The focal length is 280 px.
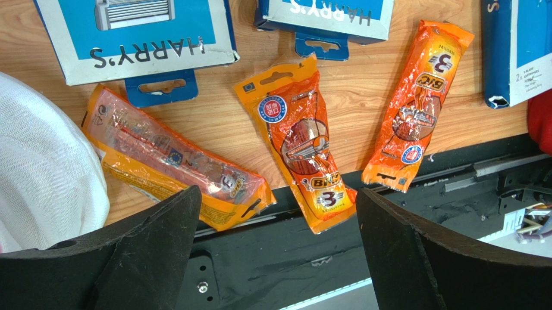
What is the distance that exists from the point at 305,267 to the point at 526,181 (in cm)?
35.6

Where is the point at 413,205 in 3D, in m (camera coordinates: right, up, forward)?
(0.173, -0.062, 0.361)

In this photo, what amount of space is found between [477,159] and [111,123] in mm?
448

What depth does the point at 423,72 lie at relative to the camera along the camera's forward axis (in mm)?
286

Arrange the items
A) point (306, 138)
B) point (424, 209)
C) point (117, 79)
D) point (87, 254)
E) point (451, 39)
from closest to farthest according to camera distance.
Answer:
1. point (87, 254)
2. point (117, 79)
3. point (306, 138)
4. point (451, 39)
5. point (424, 209)

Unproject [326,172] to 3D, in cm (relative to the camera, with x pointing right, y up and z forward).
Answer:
(4.3, -1.3, 26.1)

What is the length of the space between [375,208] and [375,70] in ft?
0.704

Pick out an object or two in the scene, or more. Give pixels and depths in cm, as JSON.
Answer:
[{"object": "black rail", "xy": [311, 265], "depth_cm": 33.1}]

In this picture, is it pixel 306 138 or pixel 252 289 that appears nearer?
pixel 306 138

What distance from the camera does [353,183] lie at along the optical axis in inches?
13.14

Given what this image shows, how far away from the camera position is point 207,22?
0.198m

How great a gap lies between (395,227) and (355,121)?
216mm

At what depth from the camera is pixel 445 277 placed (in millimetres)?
69

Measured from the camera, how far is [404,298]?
91 millimetres

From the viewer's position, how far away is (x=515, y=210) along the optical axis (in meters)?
0.422

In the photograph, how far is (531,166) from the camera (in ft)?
1.334

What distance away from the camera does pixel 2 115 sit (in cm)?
16.5

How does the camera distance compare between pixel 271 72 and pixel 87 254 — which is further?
pixel 271 72
